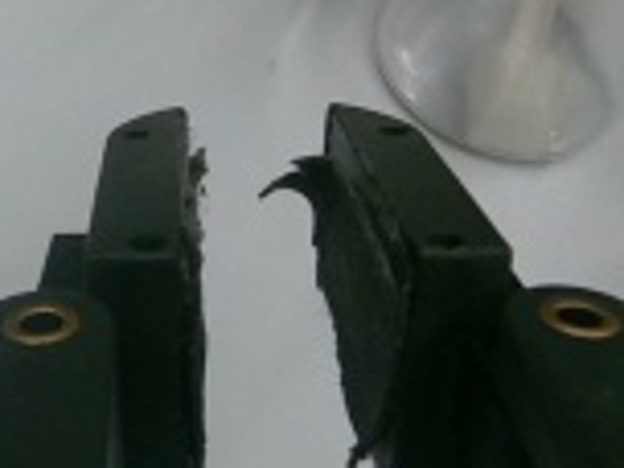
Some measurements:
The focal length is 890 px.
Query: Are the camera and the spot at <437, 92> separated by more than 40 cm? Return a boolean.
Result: False
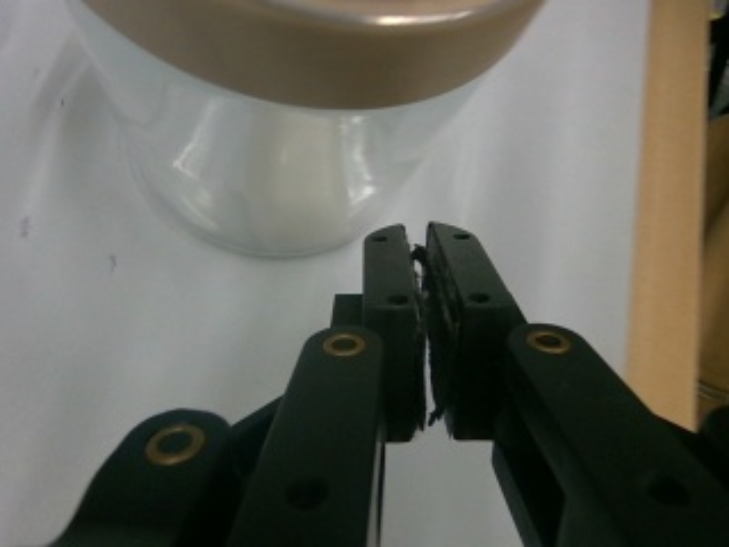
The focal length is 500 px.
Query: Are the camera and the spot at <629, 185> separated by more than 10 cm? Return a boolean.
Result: True
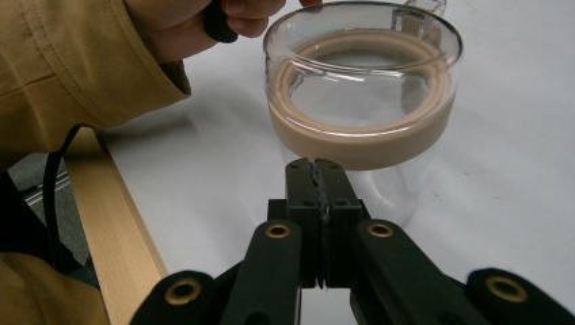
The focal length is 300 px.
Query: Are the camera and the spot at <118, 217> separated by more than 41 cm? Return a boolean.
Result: False
